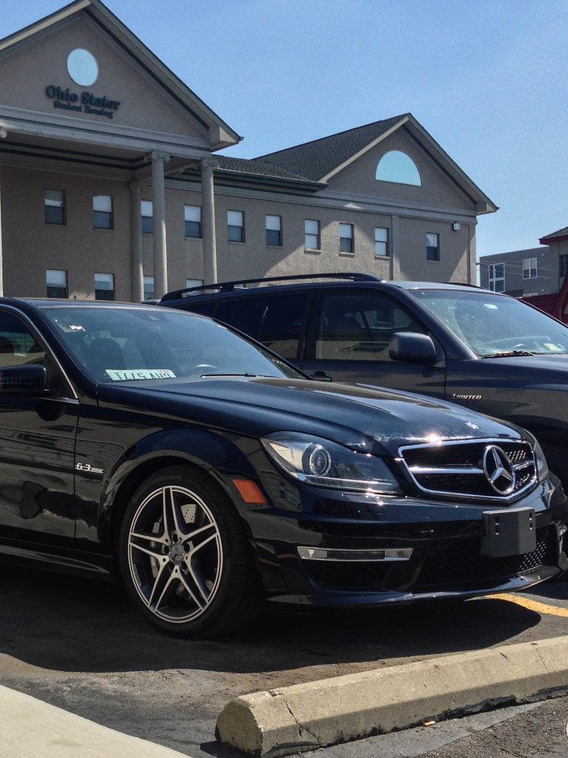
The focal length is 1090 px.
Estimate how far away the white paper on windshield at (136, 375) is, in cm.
551.8
